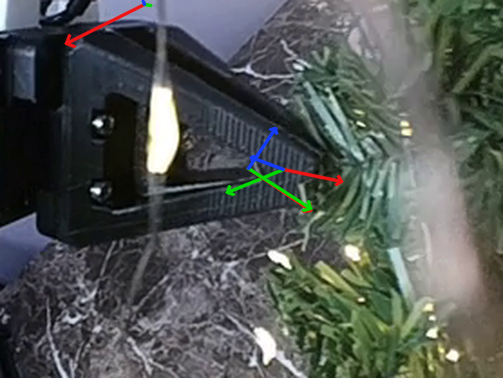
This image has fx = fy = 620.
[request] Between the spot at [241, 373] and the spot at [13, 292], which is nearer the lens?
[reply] The spot at [241, 373]
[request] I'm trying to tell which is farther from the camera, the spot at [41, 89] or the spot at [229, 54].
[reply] The spot at [229, 54]
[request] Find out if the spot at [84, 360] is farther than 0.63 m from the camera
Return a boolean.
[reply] False
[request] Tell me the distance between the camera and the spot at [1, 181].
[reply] 0.176 m
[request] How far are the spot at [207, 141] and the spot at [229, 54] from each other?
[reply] 0.554 m
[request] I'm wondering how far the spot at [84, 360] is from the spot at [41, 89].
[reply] 0.364 m
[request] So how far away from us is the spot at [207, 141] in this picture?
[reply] 0.180 m
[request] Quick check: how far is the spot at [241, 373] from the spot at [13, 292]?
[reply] 0.318 m
